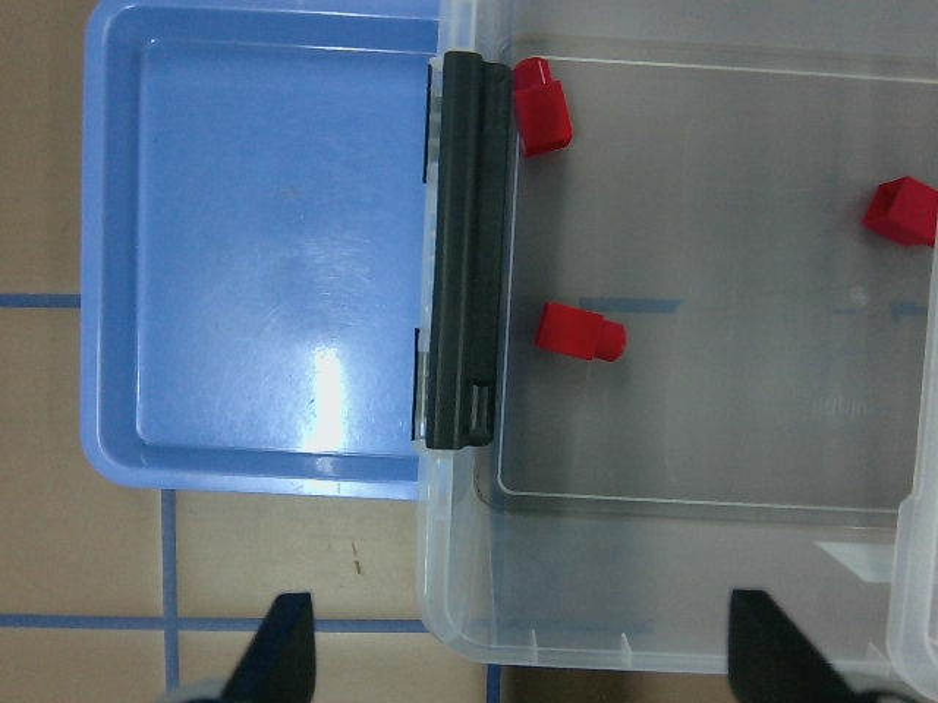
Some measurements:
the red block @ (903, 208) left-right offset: right: 27.5 cm
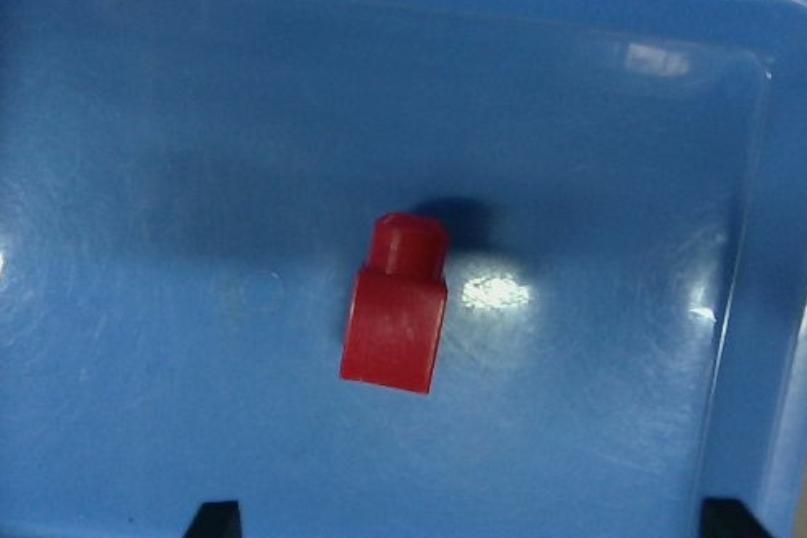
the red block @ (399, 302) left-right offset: left: 1.8 cm
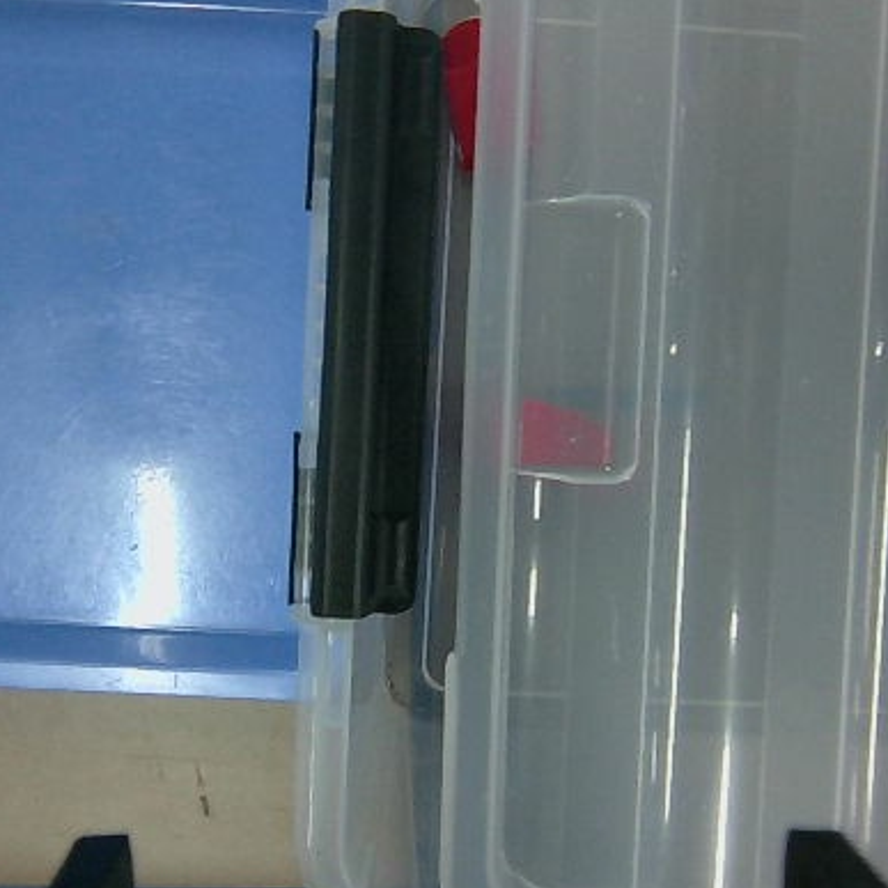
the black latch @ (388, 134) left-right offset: left: 1.0 cm
